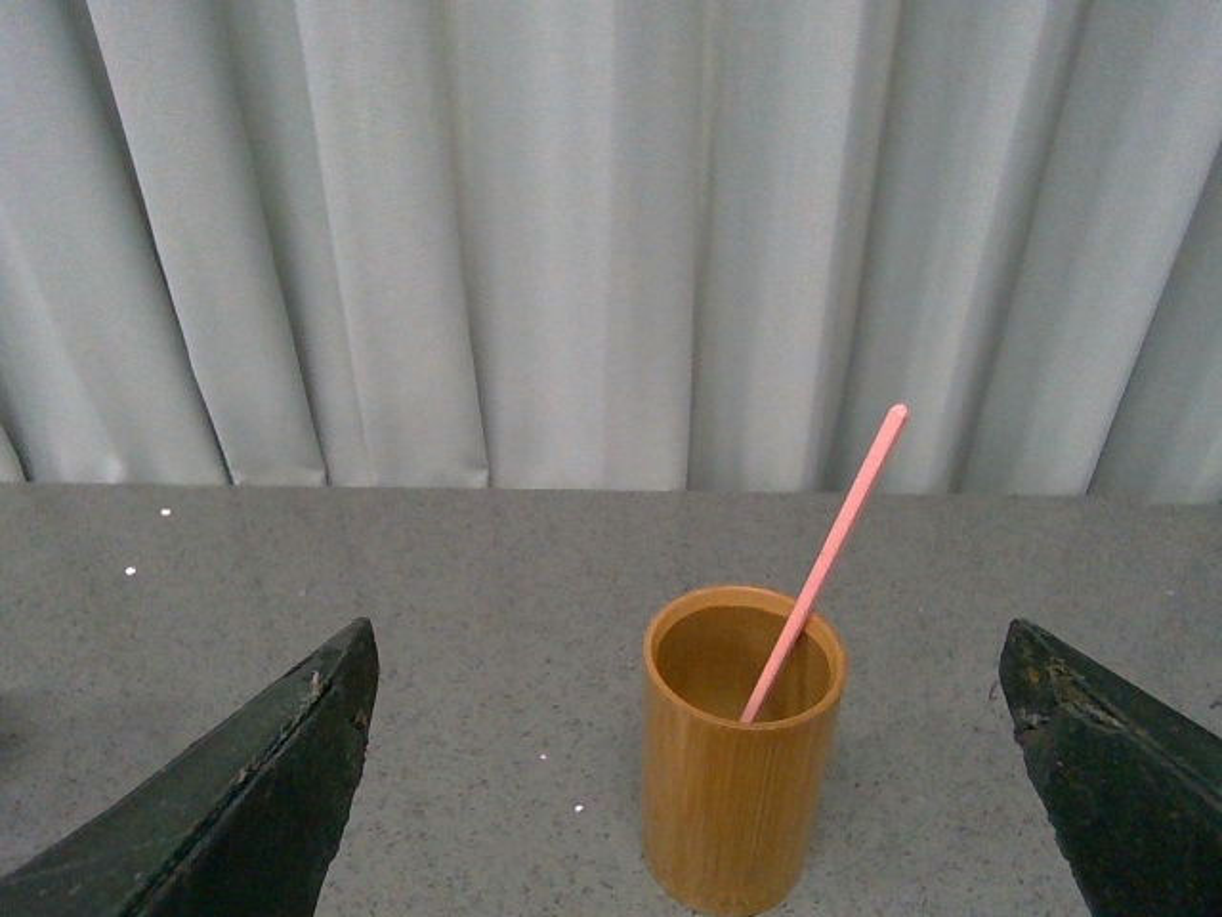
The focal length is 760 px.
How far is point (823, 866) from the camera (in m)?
0.367
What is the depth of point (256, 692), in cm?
46.4
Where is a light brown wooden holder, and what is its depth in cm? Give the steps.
Pixel: (743, 772)
Opposite edges: (644, 749), (830, 752)
Apparent size = sqrt((830 - 644)^2 + (752 - 749)^2) = 186 px
True size: about 7.5 cm
Depth = focal length * true size / apparent size = 760 * 7.5 / 186 = 30.6 cm
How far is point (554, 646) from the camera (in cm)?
49.6
